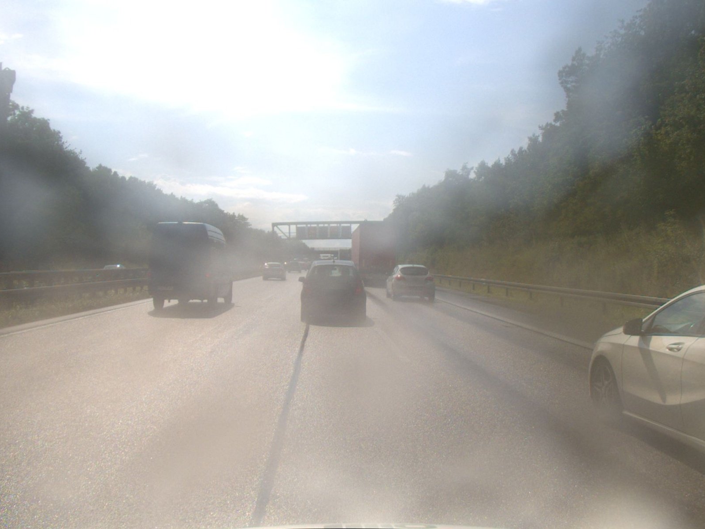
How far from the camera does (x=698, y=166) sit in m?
30.8

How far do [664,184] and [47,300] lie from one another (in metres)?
25.9

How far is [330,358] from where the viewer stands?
11.4 meters

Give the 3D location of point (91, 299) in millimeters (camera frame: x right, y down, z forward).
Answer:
(-8444, 1095, 22895)

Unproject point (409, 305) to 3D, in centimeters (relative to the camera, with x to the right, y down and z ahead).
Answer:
(206, 143, 2593)

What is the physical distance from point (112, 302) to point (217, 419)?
18561 mm

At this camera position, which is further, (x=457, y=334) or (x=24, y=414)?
(x=457, y=334)

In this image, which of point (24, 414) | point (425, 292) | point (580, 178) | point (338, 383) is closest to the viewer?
point (24, 414)

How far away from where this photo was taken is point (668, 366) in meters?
5.80

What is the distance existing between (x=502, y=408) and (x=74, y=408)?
4.52 m

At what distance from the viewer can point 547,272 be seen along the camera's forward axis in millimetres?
38705

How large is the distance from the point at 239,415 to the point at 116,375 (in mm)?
2969

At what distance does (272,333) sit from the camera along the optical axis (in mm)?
15331

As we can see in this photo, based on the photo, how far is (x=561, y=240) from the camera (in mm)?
40237

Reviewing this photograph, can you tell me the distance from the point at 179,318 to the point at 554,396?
12841 millimetres

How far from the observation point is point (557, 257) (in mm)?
39908

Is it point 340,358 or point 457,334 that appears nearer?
point 340,358

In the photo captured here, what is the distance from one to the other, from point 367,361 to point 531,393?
316cm

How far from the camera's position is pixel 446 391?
28.0 feet

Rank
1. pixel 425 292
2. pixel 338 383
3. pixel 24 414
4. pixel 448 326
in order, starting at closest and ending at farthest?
pixel 24 414 → pixel 338 383 → pixel 448 326 → pixel 425 292

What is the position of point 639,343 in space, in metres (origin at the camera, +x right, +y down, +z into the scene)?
(2.62, 0.69, 6.55)

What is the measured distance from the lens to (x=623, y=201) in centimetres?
3811

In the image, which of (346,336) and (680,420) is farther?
(346,336)
